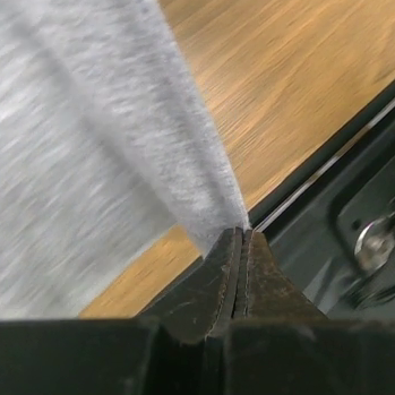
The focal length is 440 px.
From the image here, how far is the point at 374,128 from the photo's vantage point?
234mm

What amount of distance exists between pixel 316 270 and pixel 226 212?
80 mm

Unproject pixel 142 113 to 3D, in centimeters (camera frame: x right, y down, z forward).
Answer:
(-2.0, -3.1, 16.9)

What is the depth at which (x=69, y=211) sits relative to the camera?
0.173 m

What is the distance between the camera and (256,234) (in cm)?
13.4

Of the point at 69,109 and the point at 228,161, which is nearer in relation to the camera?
the point at 69,109

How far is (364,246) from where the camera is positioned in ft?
0.774

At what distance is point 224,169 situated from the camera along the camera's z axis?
0.597 ft

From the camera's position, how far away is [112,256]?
0.609ft

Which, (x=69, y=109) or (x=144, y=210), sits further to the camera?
(x=144, y=210)

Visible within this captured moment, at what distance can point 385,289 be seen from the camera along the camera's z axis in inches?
9.88

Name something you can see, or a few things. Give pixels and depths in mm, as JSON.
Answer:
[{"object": "grey fabric", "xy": [33, 117], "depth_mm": 159}]

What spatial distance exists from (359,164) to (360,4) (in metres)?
0.080

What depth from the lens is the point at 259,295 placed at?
0.087m

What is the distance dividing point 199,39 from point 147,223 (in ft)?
0.254

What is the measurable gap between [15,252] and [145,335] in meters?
0.145

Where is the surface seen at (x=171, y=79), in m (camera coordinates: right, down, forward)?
(-0.009, -0.044, 0.170)

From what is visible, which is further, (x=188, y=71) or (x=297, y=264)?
(x=297, y=264)
